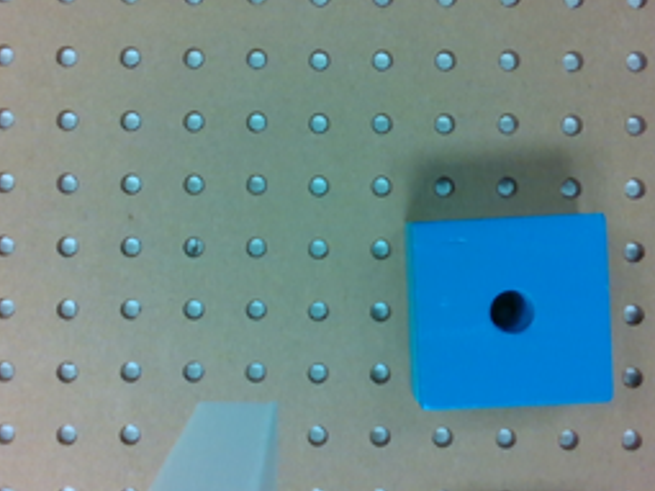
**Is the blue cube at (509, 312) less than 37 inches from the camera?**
yes

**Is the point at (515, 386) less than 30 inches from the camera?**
yes

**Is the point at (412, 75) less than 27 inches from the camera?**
yes

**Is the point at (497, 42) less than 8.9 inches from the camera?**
no

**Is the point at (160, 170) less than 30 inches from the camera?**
yes

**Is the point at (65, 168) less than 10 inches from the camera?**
no

